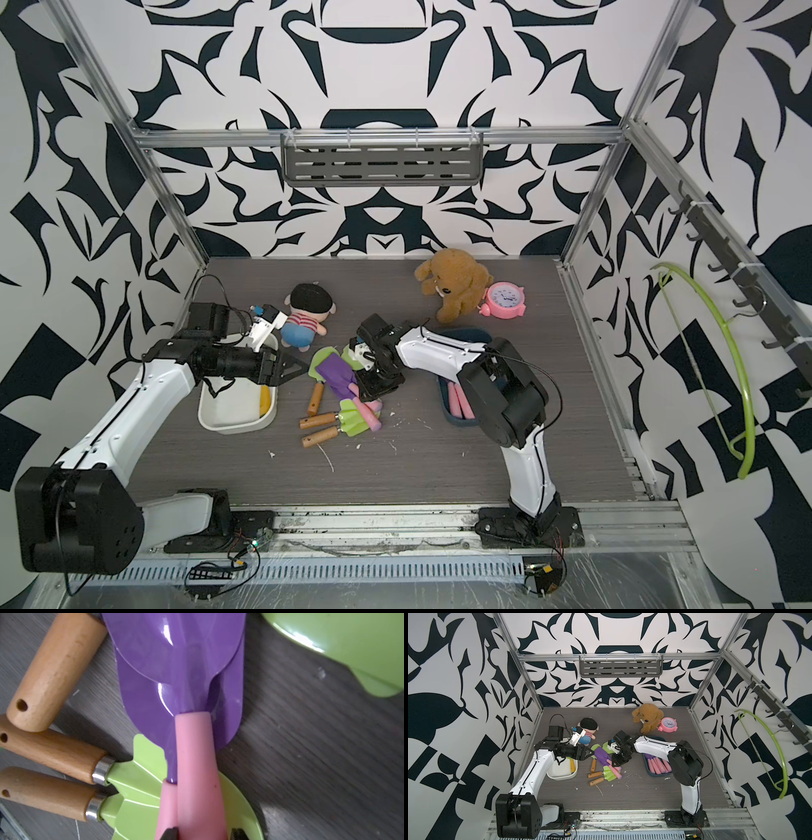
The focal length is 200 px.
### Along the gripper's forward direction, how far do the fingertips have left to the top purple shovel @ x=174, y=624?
About 3.5 cm along the axis.

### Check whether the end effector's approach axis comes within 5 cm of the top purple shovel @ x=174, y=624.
No

